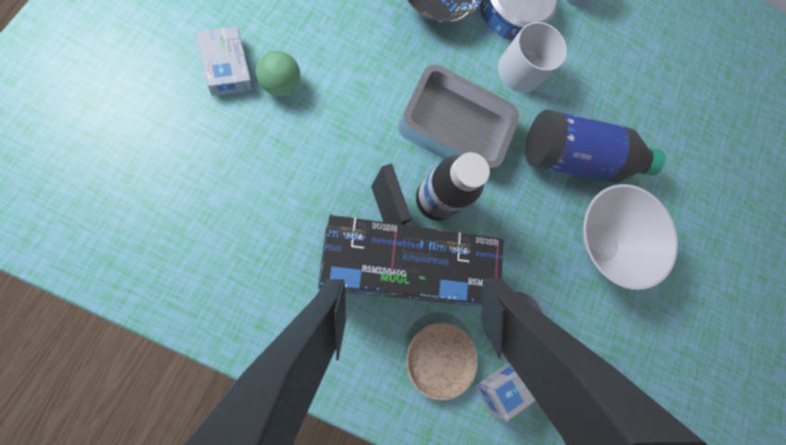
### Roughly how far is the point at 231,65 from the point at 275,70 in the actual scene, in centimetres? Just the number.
5.0

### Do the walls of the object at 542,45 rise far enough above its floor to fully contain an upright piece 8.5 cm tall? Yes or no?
no

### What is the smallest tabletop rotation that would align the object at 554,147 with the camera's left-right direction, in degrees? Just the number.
7

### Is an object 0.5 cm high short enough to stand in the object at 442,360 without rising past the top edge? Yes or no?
yes

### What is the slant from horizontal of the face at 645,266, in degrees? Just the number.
56

